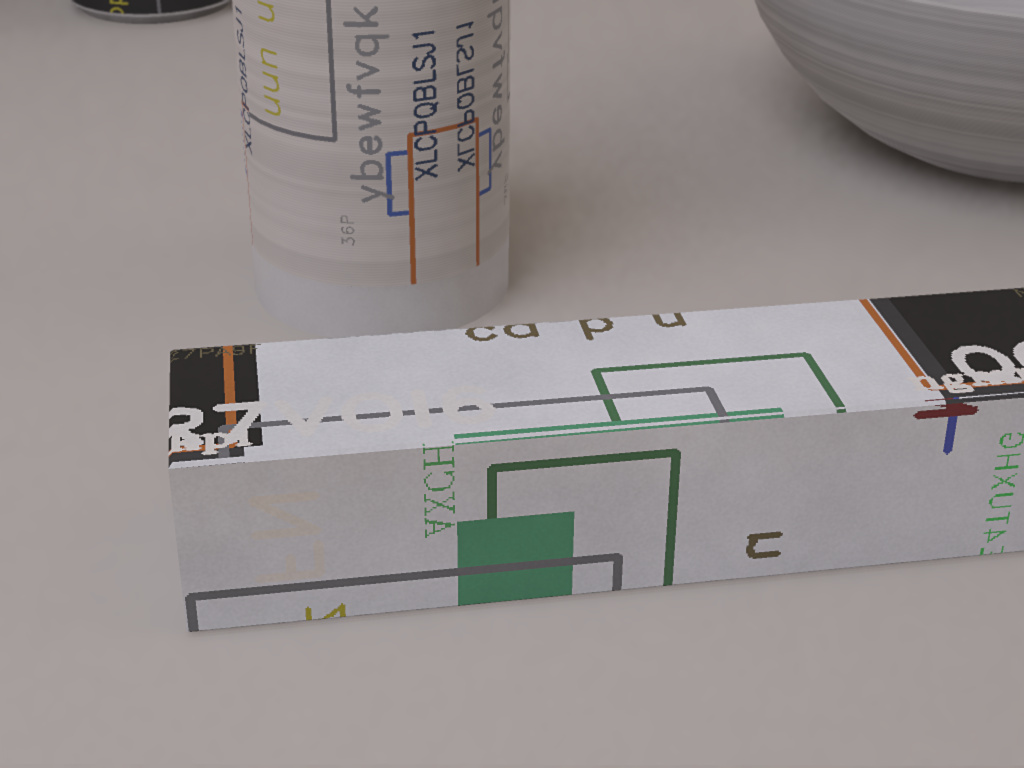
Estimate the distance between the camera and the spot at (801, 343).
about 340 millimetres
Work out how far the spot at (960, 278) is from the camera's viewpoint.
about 452 millimetres
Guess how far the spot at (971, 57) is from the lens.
about 446 millimetres
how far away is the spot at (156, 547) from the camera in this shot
about 343 millimetres
